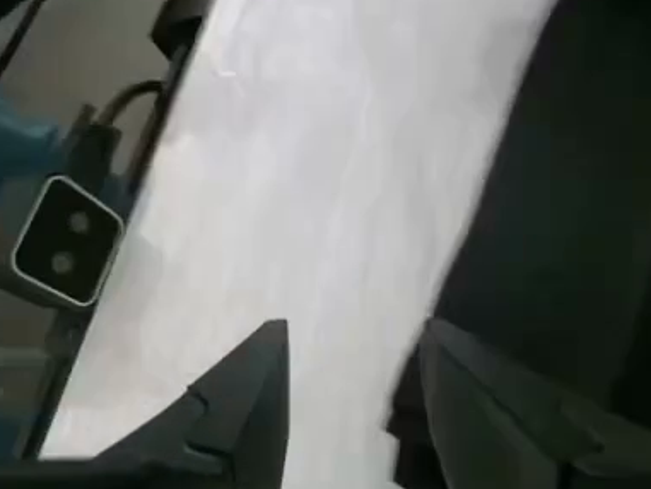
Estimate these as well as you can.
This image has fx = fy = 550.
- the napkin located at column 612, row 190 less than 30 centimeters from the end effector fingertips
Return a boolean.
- true
